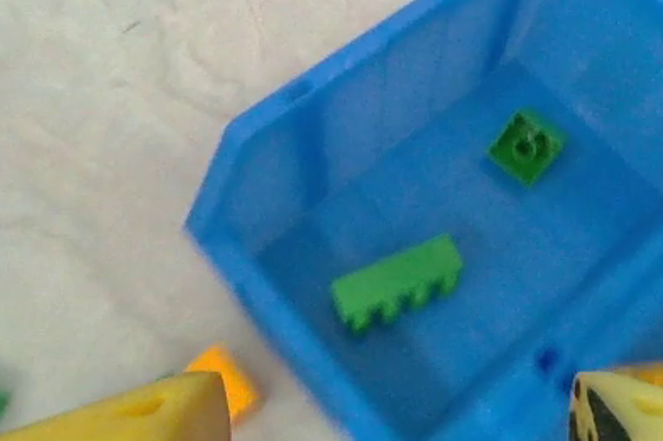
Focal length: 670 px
If the camera image were flipped horizontally, on which side of the green brick at <526, 146> would the green lego at <421, 272> appear, left or right?
[a] left [b] right
[b]
To crop the green brick at <526, 146> out of this picture while leaving the green lego at <421, 272> in, which edge, left or right, should the crop come from?
[a] right [b] left
[a]
